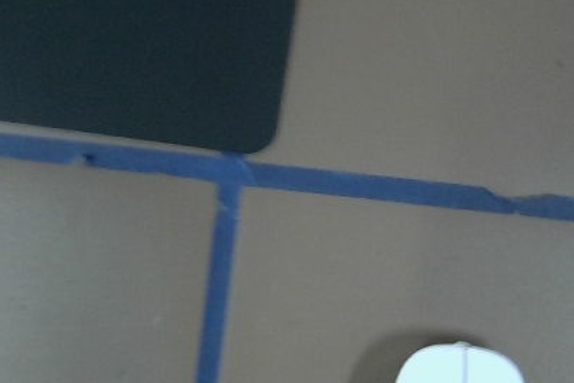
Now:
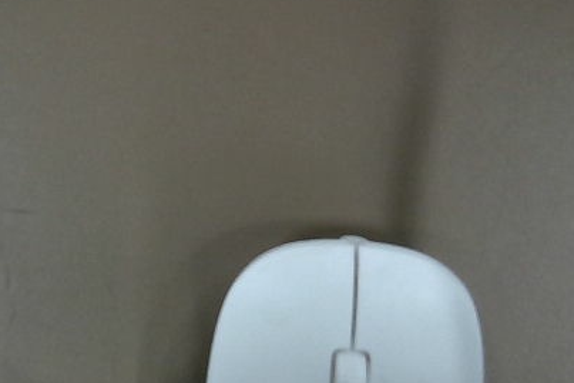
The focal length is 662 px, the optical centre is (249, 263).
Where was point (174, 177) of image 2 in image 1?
[372, 308]
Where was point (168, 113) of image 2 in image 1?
[373, 278]
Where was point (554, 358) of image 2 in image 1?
out of view
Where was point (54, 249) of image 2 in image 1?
[305, 342]
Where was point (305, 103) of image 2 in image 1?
[441, 276]
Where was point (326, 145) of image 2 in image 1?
[450, 296]
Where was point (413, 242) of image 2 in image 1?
[490, 346]
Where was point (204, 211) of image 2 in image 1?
[385, 326]
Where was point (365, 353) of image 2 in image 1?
out of view
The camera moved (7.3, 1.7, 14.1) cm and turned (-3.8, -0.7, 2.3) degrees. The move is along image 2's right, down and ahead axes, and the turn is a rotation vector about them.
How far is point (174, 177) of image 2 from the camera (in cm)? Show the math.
Match in image 1: (372, 308)
Lens distortion: small
Corrected for the turn = (372, 308) rotated by (3.8, 0.7, -2.3) degrees = (381, 259)
Shift in x = 381 - 174 = 207 px
Pixels from centre = 381 - 249 = 132 px
Depth = (focal length * move right - pixels from centre * move ahead) / shift = (662 * 7.3 - 132 * 14.1) / 207 = (4832.6 - 1861.2) / 207 = 2971.4 / 207 = 14.4 cm
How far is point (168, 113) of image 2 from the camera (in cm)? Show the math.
Match in image 1: (373, 278)
Lens distortion: small
Corrected for the turn = (373, 278) rotated by (3.8, 0.7, -2.3) degrees = (381, 229)
Shift in x = 381 - 168 = 213 px
Pixels from centre = 381 - 249 = 132 px
Depth = (focal length * move right - pixels from centre * move ahead) / shift = (662 * 7.3 - 132 * 14.1) / 213 = (4832.6 - 1861.2) / 213 = 2971.4 / 213 = 14.0 cm
